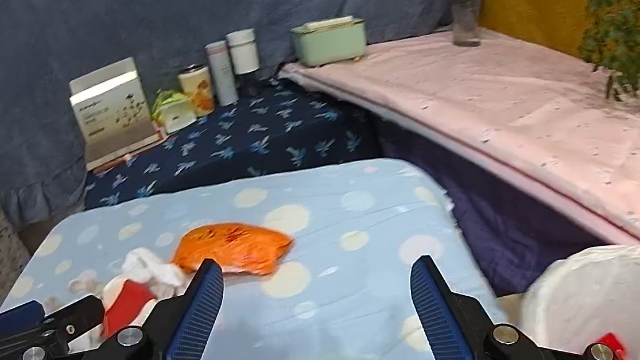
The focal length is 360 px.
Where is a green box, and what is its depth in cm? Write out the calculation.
Location: (329, 41)
Endpoints: (295, 47), (366, 35)
Apparent span = √((366 - 295)² + (47 - 35)²) = 72 px
Actual span ≈ 20.2 cm
Depth = focal length · actual span / apparent span = 360 · 20.2 / 72 = 101.0 cm
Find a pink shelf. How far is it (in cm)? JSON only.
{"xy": [573, 135], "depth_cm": 46.1}
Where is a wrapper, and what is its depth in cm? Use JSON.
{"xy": [232, 247], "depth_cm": 38.4}
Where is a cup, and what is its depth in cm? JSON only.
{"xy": [131, 299], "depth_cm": 31.3}
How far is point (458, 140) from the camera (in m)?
0.519
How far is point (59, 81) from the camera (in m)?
0.768
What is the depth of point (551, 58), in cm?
83.1
